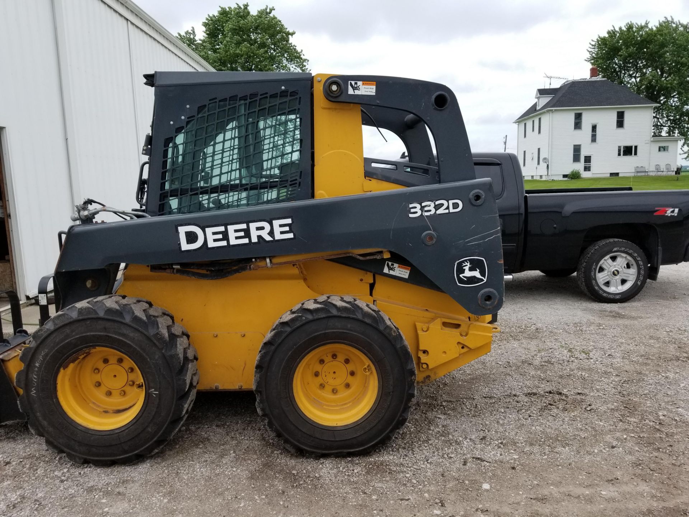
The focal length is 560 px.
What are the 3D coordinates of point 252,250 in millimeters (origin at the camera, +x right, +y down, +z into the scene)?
(-559, -49, 3391)

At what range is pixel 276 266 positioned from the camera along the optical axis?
141 inches

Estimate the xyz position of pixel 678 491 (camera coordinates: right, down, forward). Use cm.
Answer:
(186, 129, 312)

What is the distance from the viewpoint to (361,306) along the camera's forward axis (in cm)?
343

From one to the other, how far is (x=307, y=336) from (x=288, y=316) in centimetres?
17

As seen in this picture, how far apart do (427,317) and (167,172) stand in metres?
1.97

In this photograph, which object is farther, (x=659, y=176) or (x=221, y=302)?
(x=659, y=176)

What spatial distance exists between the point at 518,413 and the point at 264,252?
2.29 metres

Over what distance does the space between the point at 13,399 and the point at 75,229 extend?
4.21ft

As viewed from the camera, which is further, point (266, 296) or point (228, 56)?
point (228, 56)

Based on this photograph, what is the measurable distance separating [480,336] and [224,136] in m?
2.15

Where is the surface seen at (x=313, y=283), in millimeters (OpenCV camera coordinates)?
(-211, 167, 3816)

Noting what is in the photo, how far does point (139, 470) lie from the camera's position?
338 cm

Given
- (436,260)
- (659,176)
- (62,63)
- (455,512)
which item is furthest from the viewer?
(659,176)

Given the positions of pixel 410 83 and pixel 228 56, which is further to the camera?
pixel 228 56

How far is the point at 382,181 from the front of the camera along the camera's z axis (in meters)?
3.70

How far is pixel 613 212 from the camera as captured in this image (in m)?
7.50

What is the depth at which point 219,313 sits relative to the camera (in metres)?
3.70

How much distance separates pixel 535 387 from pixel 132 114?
29.0 ft

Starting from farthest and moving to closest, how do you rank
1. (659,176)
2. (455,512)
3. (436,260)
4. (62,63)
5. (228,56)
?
(659,176) > (228,56) > (62,63) > (436,260) > (455,512)

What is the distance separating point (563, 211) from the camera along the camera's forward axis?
7453mm

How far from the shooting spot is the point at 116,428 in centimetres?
340

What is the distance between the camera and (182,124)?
357 centimetres
